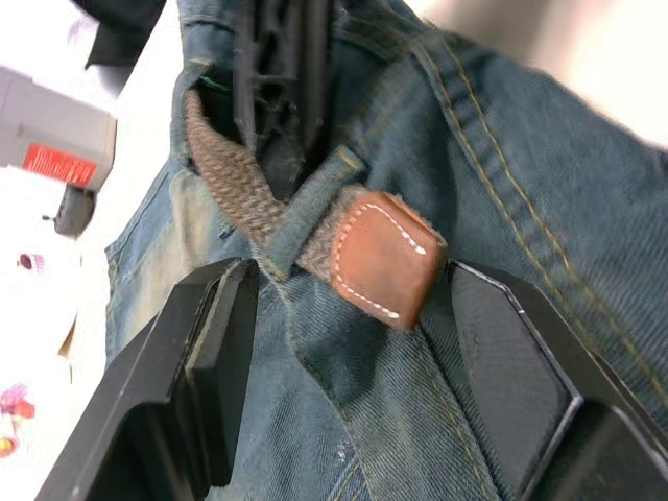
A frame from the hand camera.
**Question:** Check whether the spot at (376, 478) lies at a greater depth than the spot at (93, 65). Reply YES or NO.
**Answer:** NO

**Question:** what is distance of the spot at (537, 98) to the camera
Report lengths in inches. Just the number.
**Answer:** 4.3

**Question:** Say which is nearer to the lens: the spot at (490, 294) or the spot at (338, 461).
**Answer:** spot at (490, 294)

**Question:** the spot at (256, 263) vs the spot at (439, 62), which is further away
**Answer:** spot at (439, 62)

